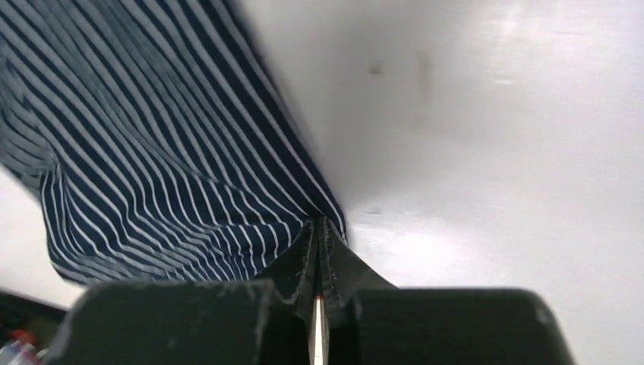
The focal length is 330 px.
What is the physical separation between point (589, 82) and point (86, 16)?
0.182m

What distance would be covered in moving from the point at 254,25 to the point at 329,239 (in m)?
0.080

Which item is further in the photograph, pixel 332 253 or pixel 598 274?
pixel 598 274

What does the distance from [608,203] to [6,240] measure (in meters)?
0.364

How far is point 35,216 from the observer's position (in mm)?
213

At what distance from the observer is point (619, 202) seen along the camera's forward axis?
0.118 m

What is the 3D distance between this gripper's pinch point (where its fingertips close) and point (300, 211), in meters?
0.011

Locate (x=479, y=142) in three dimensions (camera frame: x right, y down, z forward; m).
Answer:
(0.058, -0.014, 0.119)

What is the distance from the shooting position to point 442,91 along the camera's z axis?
112mm

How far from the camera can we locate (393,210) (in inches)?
5.65

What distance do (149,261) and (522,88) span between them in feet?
0.680

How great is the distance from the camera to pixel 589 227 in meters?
0.126

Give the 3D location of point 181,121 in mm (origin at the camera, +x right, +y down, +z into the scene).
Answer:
(-62, -27, 143)

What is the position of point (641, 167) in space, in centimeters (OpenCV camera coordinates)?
(10.9, -0.5, 11.0)

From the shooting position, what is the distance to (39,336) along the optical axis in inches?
12.40

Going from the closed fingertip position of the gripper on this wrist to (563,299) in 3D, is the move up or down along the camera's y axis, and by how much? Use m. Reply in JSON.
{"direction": "down", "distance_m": 0.037}

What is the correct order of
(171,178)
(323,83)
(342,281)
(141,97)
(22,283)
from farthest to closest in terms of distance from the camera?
(22,283) > (171,178) > (141,97) > (323,83) > (342,281)

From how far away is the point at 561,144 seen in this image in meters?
0.112

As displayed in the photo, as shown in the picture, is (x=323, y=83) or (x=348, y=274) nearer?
(x=348, y=274)

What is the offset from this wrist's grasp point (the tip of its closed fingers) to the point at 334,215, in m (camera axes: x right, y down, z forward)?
(0.007, -0.002, 0.002)

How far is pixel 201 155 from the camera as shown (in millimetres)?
150

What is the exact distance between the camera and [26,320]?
30.3 cm

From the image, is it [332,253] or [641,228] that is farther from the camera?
[641,228]

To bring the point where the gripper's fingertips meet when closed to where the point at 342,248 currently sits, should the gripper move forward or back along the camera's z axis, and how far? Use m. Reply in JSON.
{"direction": "back", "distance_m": 0.046}

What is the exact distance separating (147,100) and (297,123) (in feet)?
0.224

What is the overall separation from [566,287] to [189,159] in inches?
7.15

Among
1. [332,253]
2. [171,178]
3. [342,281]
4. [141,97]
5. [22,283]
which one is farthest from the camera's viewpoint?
[22,283]
